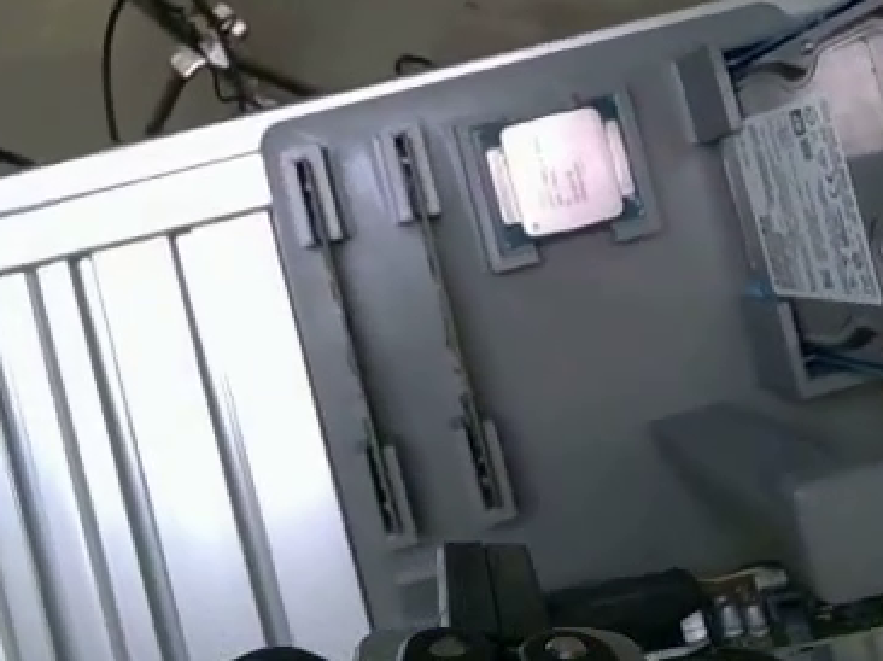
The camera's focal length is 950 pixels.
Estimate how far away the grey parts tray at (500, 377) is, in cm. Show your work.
True size ≈ 16.5 cm
Edge pixels: (316, 392), (743, 281)
Apparent size = √((743 - 316)² + (392 - 281)²) = 441 px
Depth = focal length × true size / apparent size = 950 × 16.5 / 441 = 35.5 cm
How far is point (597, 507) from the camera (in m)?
0.350
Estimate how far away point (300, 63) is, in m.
1.223
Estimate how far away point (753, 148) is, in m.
0.320
